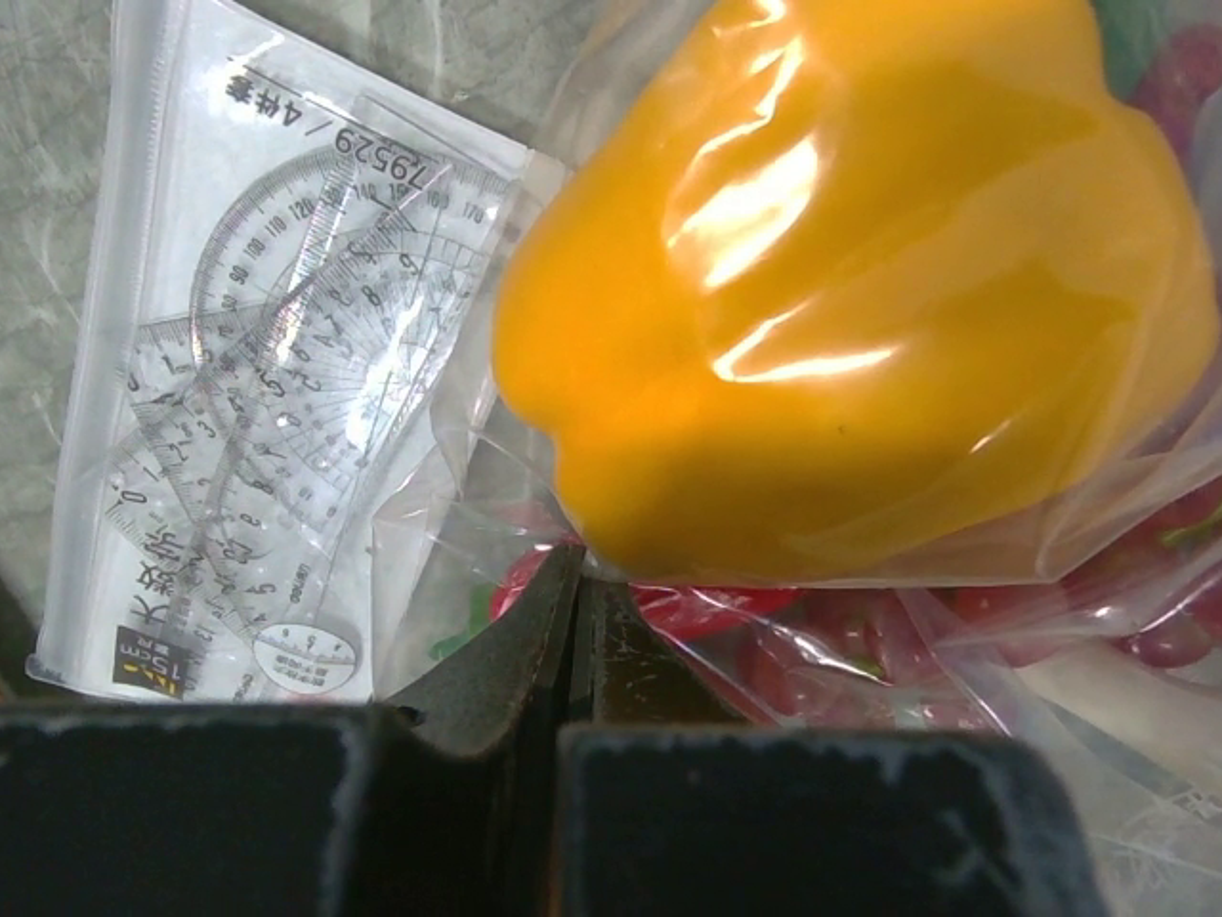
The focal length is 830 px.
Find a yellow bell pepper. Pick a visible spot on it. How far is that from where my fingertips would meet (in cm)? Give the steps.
Where the fingertips would meet: at (586, 560), depth ≈ 14.9 cm
Yellow bell pepper: at (856, 319), depth ≈ 9.0 cm
Ahead = object depth − fingertip depth = 9.0 − 14.9 = -5.9 cm
Right of the fingertips ≈ 3.2 cm
Down from the fingertips ≈ -3.3 cm
Straight-line distance = √(ahead² + right² + down²) = √((-5.9)² + 3.2² + (-3.3)²) = 7.5 cm
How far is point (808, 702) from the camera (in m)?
0.16
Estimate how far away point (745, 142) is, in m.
0.09
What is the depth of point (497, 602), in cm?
18.8
